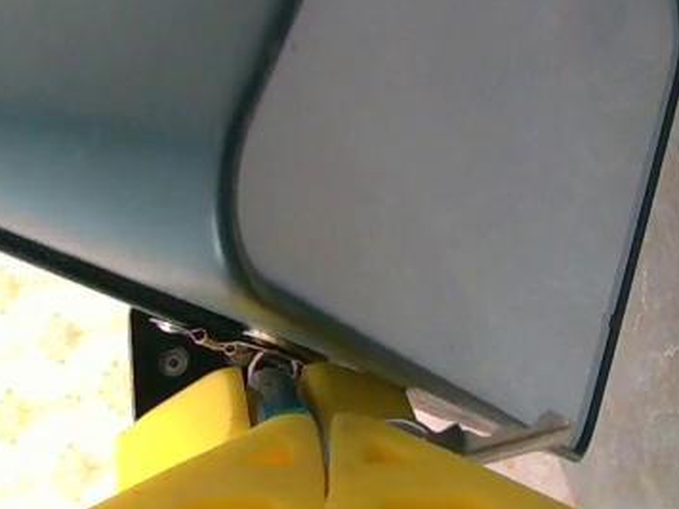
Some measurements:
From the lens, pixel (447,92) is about 85 millimetres away.
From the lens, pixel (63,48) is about 65 millimetres away.
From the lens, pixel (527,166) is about 113 millimetres away.
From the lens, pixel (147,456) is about 132 millimetres away.
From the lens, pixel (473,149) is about 96 millimetres away.
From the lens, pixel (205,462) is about 80 millimetres away.
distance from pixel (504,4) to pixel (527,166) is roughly 29 millimetres
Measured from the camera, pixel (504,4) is 92 millimetres away.
